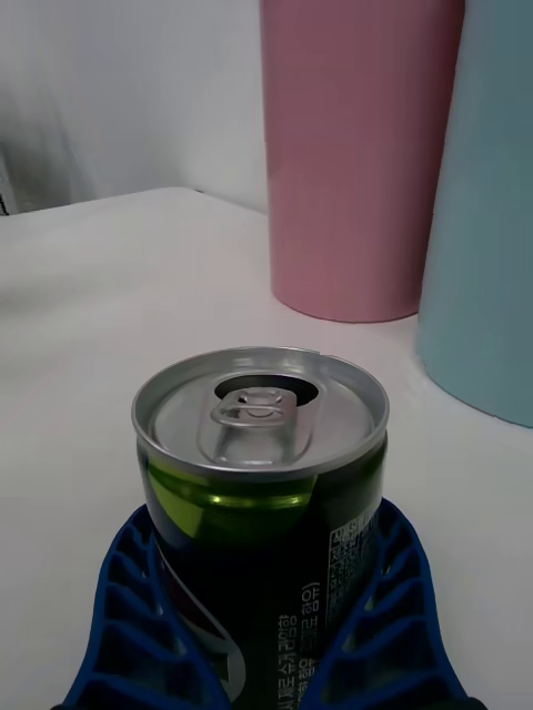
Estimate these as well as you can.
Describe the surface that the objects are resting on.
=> The objects are on a smooth, plain white surface, like a tabletop, next to a pale wall.
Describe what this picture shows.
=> A blue two-fingered gripper is around an opened green and black drink can on a white surface, with a pink cylindrical container and a light blue one standing behind it.
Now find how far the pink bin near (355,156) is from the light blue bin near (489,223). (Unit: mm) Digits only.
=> 107
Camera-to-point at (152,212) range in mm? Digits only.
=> 670
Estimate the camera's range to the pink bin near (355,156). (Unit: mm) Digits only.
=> 283
